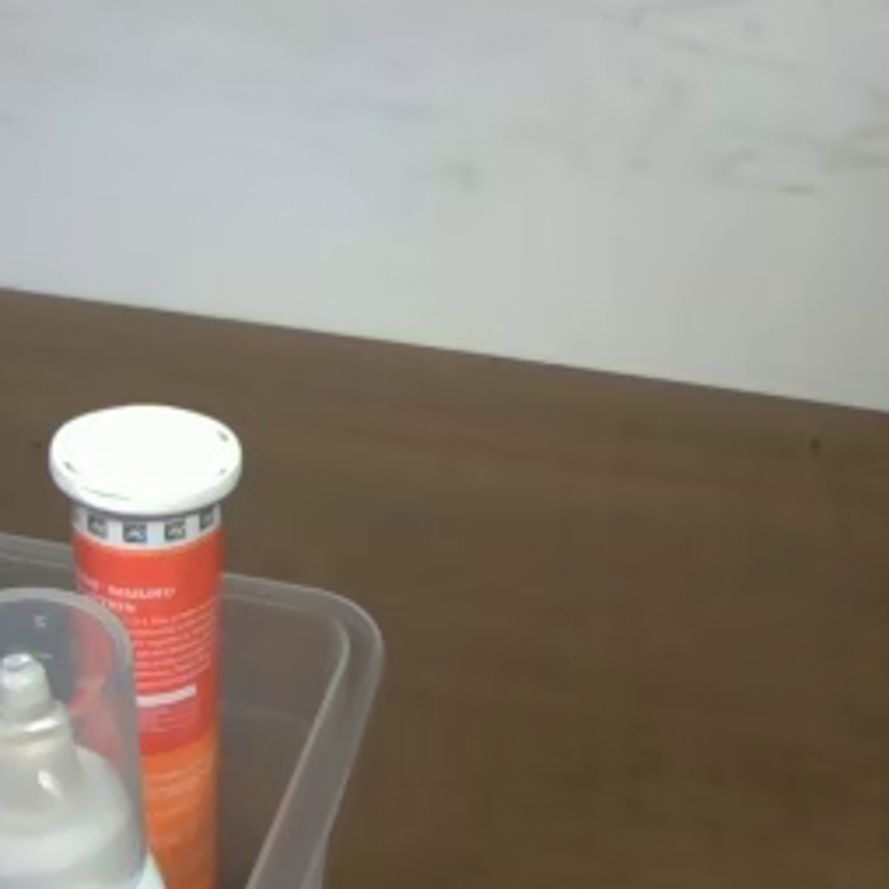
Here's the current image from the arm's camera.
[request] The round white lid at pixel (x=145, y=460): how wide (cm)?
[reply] about 3.4 cm
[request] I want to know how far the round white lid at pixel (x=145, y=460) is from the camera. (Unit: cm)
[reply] about 21.2 cm
